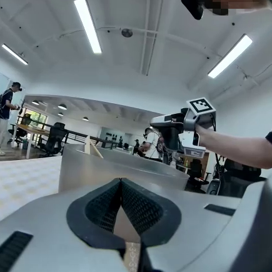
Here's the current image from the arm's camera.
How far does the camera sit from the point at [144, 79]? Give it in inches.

About 121.1in.

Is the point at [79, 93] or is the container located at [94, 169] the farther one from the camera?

The point at [79, 93], it's more distant.

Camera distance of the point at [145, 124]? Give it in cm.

537.1cm.

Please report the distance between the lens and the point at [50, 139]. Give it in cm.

It's 182.7cm away.

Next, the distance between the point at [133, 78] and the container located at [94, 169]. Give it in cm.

About 354.3cm, straight-line.

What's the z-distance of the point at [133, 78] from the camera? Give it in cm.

Its depth is about 304.4cm.

